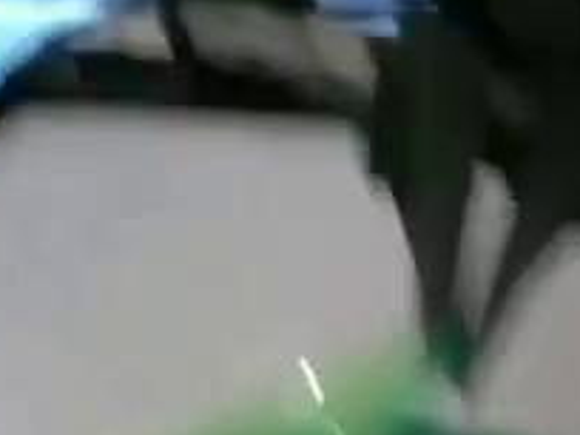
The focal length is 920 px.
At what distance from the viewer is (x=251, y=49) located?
9.91 inches

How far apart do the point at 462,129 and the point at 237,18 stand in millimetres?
65

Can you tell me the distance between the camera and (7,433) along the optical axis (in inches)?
14.93

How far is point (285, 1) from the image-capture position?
0.244m

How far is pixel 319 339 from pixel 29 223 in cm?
19.1

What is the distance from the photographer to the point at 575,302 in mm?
402

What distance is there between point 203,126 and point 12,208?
0.126m

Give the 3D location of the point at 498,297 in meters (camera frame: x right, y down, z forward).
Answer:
(0.046, 0.017, 0.199)

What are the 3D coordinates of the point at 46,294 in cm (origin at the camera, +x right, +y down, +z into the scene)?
(-10.9, 3.7, 46.3)

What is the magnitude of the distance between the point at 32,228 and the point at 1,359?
11.1 cm

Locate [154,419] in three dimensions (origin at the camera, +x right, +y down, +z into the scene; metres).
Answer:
(-0.051, 0.079, 0.375)

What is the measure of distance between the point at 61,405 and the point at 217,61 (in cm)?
19.2

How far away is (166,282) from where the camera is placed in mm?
458

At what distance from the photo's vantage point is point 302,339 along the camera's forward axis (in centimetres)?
40.6

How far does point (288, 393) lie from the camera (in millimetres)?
377

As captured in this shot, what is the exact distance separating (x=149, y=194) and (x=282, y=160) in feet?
0.250

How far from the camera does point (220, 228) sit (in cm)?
49.8

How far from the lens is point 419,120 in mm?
219
